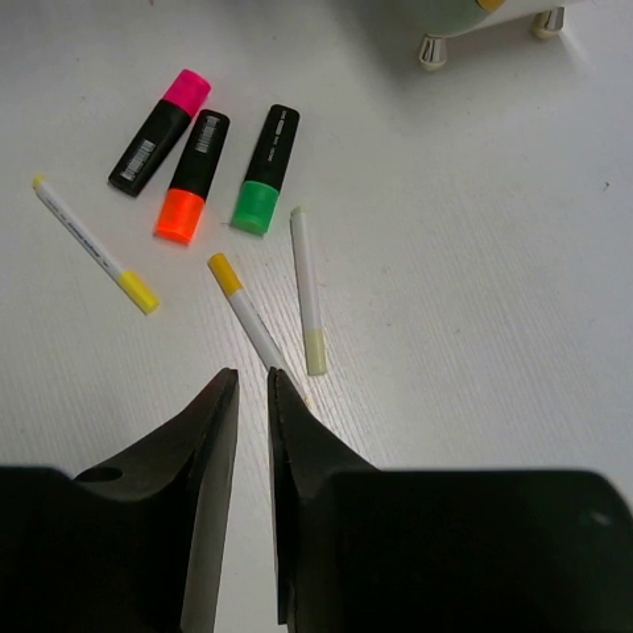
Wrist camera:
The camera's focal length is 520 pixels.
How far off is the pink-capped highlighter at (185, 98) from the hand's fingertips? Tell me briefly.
About 11.7 inches.
